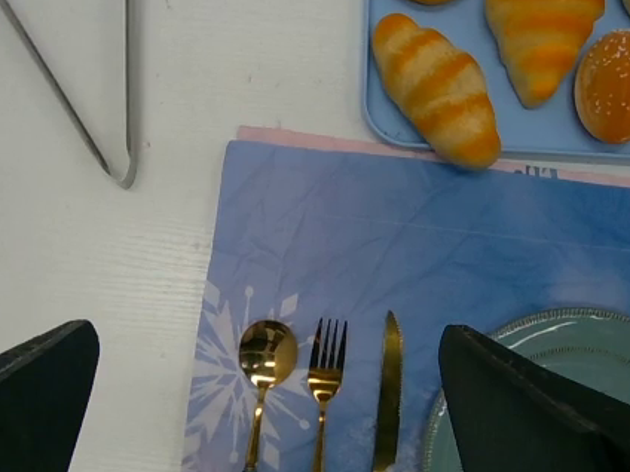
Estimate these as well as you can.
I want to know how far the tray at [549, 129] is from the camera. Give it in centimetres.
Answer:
It's 44.4 centimetres away.
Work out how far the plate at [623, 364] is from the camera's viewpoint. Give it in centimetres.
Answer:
40.5 centimetres.
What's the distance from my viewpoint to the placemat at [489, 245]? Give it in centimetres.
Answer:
I'd say 42.4 centimetres.
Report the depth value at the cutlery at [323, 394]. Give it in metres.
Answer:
I'd say 0.394 metres.
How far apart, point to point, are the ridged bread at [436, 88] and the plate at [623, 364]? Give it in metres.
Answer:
Close to 0.231 metres.
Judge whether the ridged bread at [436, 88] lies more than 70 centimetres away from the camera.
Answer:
no
